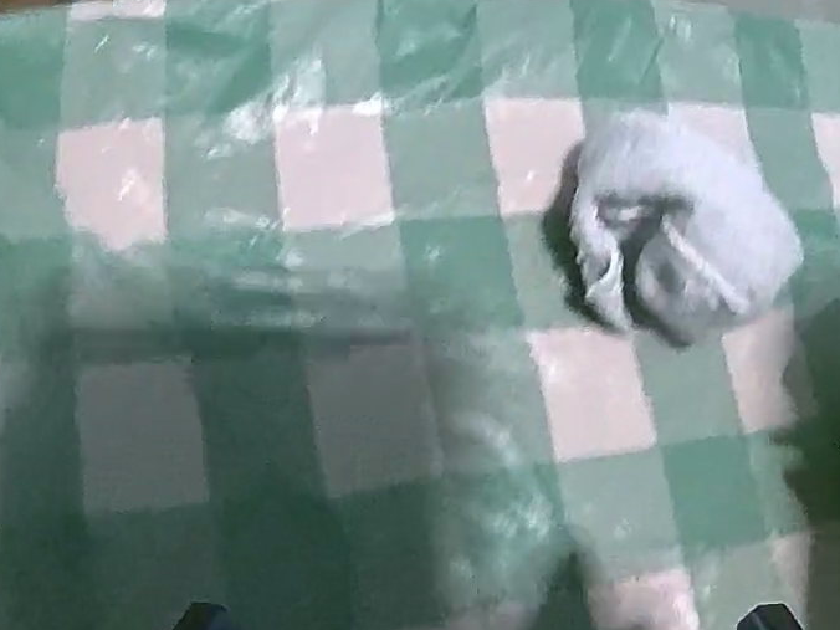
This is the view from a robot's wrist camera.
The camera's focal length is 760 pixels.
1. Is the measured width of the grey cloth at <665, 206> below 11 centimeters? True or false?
True
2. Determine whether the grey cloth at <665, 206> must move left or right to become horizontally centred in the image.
Left
